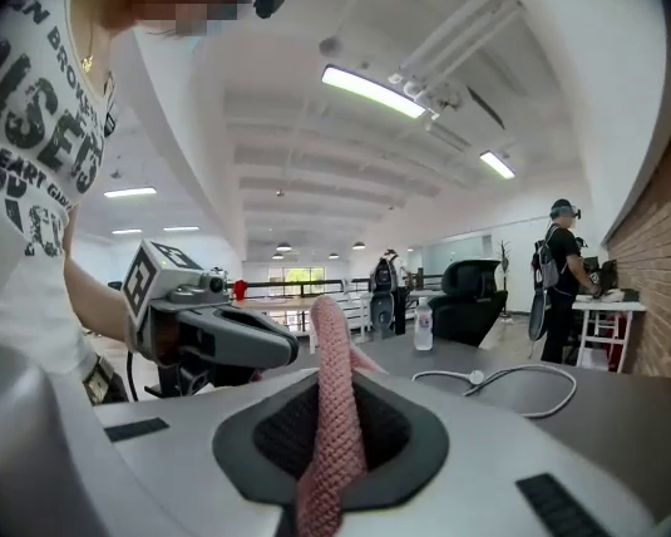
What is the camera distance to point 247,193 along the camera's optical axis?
14.187 ft

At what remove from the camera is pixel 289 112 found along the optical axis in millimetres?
2199

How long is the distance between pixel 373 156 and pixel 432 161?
132.8 cm

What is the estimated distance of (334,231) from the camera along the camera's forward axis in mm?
5495

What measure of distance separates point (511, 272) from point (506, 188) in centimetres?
209.5

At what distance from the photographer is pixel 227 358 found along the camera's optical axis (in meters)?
0.116

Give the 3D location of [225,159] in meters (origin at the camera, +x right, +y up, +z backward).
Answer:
(-1.902, 1.881, -2.744)

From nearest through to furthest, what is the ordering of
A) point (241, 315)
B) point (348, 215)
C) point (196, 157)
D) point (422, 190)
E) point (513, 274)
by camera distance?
point (241, 315) < point (196, 157) < point (513, 274) < point (422, 190) < point (348, 215)

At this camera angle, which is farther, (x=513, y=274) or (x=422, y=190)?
(x=422, y=190)

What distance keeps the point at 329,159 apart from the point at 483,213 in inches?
162.17

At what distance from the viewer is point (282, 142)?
3.028m

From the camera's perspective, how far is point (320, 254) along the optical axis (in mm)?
5619

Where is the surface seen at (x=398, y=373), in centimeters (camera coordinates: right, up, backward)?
(18.8, -31.4, -50.4)

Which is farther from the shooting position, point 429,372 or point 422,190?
point 422,190

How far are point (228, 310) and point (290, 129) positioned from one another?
10.755 feet

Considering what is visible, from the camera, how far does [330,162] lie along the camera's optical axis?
3.796 metres

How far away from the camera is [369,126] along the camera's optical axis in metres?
2.618

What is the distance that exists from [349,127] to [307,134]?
2.225ft

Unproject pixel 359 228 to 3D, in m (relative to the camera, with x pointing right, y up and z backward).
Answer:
(0.708, 1.179, -5.521)

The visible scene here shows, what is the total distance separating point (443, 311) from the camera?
2.571 feet

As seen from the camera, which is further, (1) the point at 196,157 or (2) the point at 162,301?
(1) the point at 196,157

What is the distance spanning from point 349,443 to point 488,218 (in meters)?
5.745

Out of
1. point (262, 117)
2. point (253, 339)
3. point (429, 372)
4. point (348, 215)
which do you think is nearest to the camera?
point (253, 339)
